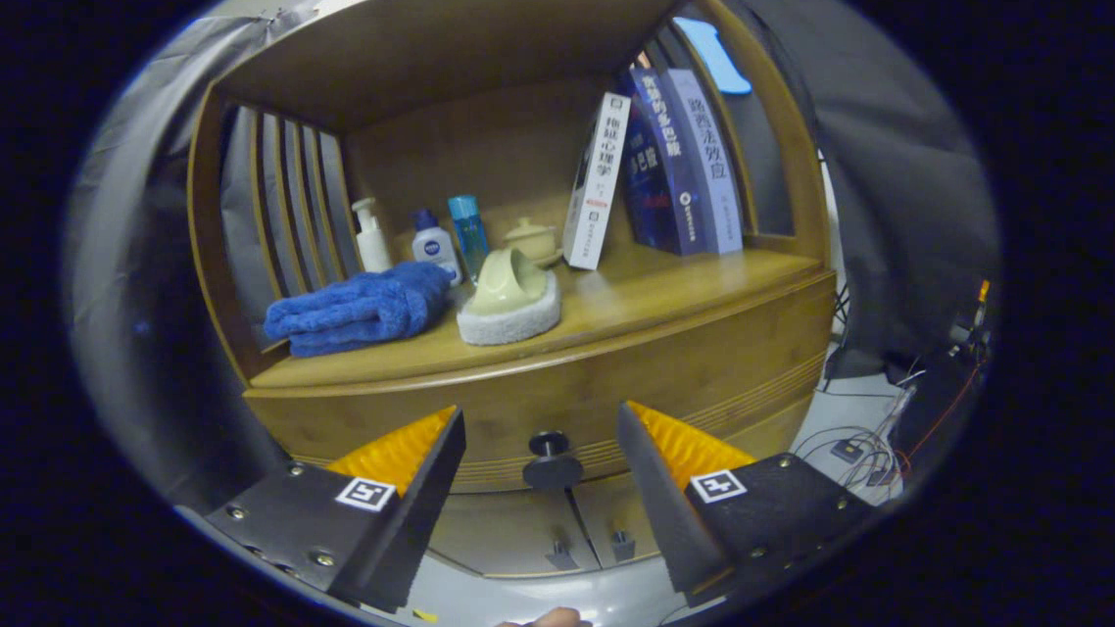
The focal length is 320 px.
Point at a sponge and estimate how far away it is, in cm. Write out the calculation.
Pixel: (500, 328)
Endpoints: (461, 334), (561, 296)
Span in pixels = sqrt((561 - 461)**2 + (334 - 296)**2) = 107 px
True span ~ 7.3 cm
Depth = focal length * true span / span in pixels = 320 * 7.3 / 107 = 21.8 cm
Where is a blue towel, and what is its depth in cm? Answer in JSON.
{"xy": [369, 309], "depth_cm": 23.5}
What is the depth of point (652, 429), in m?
0.116
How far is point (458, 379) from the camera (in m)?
0.183
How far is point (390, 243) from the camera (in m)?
0.510
